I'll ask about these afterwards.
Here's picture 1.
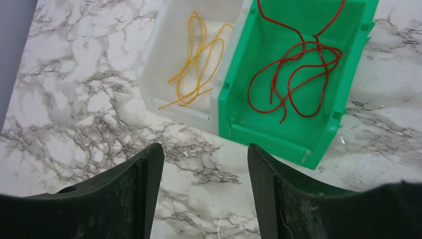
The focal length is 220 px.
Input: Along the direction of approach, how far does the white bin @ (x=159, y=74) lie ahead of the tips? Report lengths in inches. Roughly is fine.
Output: 7
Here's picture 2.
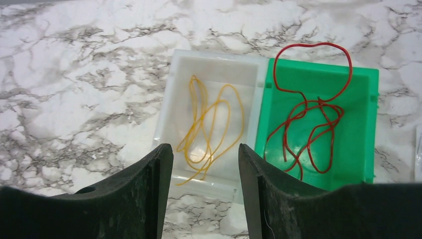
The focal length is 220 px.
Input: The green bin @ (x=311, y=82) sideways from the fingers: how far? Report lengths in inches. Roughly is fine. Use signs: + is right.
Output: 5
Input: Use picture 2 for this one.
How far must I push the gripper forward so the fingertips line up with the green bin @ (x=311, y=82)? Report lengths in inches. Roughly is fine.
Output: 5
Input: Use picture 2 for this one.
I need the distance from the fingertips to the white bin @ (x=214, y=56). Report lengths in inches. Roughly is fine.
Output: 6
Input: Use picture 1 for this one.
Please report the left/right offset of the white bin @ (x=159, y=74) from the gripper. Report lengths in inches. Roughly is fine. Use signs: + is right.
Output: -3
